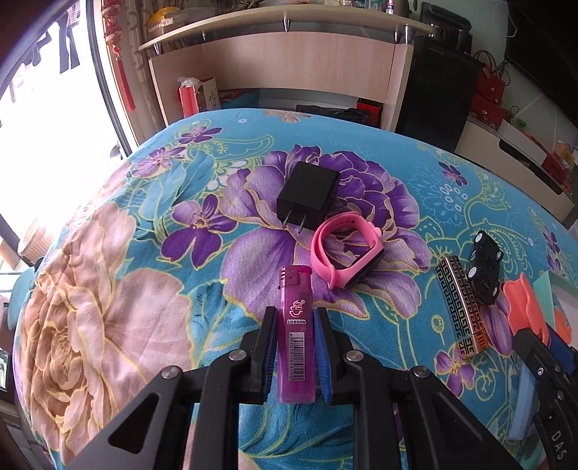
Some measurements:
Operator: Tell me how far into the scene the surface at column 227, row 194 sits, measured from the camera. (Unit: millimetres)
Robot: 198
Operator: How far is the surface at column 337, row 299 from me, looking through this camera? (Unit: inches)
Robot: 5.7
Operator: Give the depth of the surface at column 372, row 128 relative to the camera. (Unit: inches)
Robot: 11.3
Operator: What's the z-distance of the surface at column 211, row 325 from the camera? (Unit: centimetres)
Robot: 13.1
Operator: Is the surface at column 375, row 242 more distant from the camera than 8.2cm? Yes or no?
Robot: yes
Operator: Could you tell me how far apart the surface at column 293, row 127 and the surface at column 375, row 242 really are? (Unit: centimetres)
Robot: 22.1
